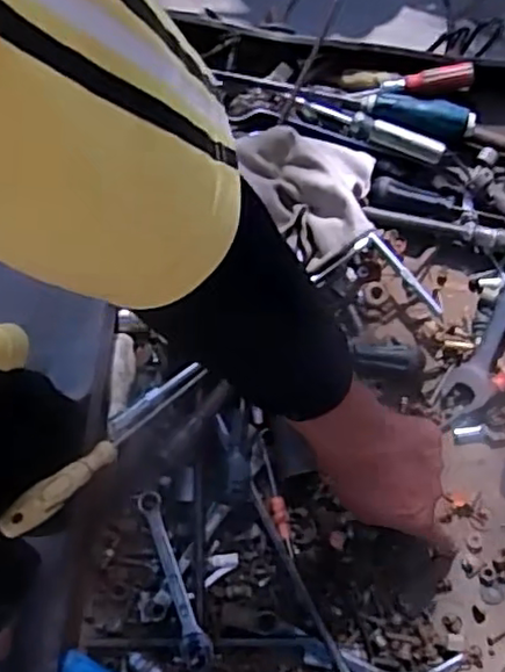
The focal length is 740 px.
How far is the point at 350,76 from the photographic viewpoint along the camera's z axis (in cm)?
69.8

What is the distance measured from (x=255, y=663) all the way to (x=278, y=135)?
0.45 m

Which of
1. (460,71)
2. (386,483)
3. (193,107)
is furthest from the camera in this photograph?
(460,71)

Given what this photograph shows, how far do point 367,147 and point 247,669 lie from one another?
1.528 ft

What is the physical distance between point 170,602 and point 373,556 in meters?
0.18

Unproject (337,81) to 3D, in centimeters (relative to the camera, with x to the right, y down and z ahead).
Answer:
(7.9, -23.6, 70.2)

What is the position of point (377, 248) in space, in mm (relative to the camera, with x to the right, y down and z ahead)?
(113, -78, 668)

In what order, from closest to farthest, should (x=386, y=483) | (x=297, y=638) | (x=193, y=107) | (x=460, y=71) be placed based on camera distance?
(x=193, y=107), (x=386, y=483), (x=297, y=638), (x=460, y=71)

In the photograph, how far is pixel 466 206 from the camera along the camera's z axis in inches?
26.51

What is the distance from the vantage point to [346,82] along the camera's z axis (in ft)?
2.29

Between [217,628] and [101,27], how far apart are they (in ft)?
1.64

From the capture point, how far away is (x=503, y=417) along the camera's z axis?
63.8 centimetres

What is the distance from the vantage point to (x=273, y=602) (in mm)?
612

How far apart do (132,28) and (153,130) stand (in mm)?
32

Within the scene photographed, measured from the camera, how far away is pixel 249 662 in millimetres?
605

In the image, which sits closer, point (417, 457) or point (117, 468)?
point (417, 457)

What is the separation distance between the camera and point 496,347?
64.1 cm

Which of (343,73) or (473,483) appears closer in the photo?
(473,483)

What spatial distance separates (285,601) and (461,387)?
0.785ft

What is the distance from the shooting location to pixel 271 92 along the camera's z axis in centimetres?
69.0

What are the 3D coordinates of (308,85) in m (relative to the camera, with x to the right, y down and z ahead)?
(0.053, -0.236, 0.714)

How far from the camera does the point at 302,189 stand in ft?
2.14
